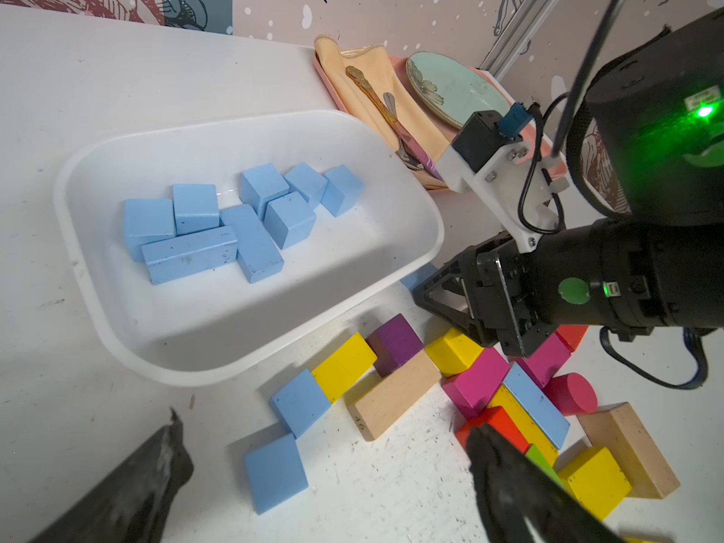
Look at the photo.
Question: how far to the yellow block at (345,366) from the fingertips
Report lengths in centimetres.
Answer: The yellow block at (345,366) is located 12.6 centimetres from the end effector's fingertips.

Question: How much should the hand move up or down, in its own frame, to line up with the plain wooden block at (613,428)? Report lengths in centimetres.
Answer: For the arm to point straight at the plain wooden block at (613,428), its up/down shift in the end effector's frame is 13.7 centimetres down.

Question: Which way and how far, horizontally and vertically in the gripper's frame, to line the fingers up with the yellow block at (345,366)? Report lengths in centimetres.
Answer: To center the yellow block at (345,366) on the tool axis, the gripper moves 1.6 centimetres right and 7.2 centimetres down.

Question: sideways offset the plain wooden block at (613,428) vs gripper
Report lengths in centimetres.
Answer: Taken left-right from the claw, the plain wooden block at (613,428) is located 23.8 centimetres right.

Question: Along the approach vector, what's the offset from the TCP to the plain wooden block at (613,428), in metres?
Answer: Along where the gripper points, the separation between its tips and the plain wooden block at (613,428) is 0.104 metres.

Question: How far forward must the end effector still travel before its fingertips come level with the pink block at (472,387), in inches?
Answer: In the pointing direction, the distance still to close between the jaws and the pink block at (472,387) is 4.4 inches.

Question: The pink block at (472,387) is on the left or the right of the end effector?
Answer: To reach the pink block at (472,387), the hand has to go right.

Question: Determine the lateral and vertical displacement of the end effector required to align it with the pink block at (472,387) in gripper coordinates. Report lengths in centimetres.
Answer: To line the gripper up with the pink block at (472,387) in its own frame, it should move 11.7 centimetres right and 10.0 centimetres down.

